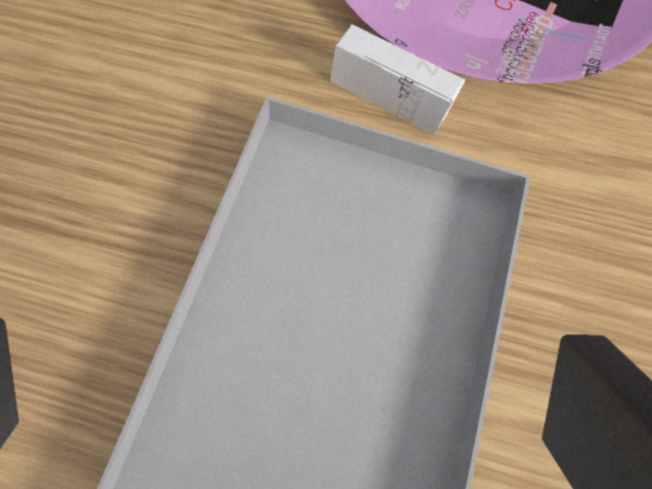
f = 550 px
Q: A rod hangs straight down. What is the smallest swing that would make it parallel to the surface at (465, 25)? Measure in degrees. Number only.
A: 89
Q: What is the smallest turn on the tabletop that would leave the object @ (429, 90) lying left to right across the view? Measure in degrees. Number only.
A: 31
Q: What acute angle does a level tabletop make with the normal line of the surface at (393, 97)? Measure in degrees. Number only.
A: 0
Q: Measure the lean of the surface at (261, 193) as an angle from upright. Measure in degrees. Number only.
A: 90
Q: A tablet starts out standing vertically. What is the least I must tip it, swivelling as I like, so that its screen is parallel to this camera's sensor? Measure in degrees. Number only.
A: 71
